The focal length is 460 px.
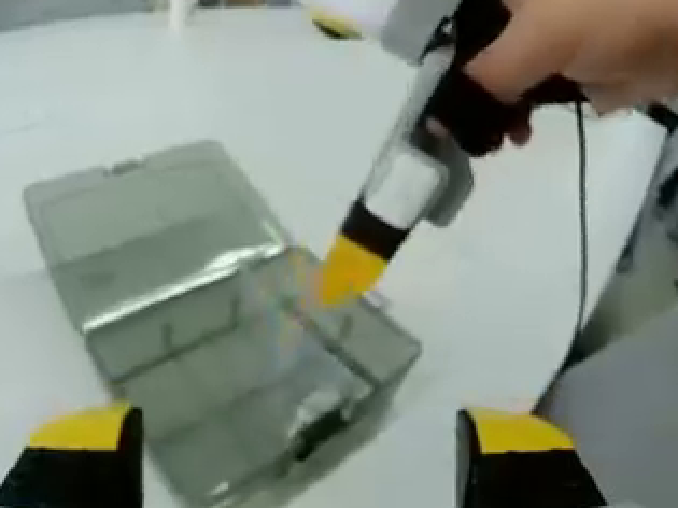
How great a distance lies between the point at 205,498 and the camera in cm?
21.1

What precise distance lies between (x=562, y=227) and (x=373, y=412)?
388 mm

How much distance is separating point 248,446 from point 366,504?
7.5cm

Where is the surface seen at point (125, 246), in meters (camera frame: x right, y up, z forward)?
(-0.140, 0.004, 0.280)

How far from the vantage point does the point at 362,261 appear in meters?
0.20

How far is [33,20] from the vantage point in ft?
2.72

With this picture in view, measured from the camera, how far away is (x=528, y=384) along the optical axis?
325mm

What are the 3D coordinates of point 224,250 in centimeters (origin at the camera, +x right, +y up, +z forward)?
(-7.9, 0.2, 31.1)

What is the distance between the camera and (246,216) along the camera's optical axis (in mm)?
337

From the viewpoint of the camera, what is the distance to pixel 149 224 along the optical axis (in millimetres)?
297

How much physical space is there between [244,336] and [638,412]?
10.81 inches

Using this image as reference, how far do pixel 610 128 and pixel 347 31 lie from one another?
1160 millimetres

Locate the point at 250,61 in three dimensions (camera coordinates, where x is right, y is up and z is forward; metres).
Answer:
(-0.160, 0.358, 0.789)

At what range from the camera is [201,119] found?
55.2 cm

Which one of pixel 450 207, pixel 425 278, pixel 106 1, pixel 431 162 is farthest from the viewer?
pixel 106 1

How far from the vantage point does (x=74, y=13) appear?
0.91 metres

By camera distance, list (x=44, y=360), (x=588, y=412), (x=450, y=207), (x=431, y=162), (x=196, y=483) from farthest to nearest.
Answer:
1. (x=588, y=412)
2. (x=44, y=360)
3. (x=196, y=483)
4. (x=450, y=207)
5. (x=431, y=162)

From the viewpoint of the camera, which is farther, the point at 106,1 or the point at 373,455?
the point at 106,1

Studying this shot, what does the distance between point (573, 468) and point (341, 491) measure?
0.18 metres

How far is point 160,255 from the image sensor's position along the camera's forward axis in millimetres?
288

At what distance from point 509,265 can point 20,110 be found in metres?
0.63

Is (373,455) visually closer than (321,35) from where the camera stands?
Yes

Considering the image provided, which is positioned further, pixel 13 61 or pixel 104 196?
pixel 13 61
